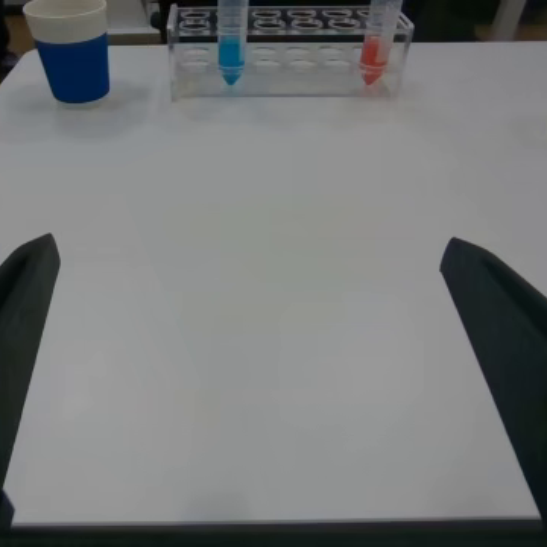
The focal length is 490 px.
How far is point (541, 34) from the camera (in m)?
2.670
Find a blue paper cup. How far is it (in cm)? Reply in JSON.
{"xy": [66, 22], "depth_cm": 43.3}
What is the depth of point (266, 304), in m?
0.304
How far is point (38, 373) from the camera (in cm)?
26.9
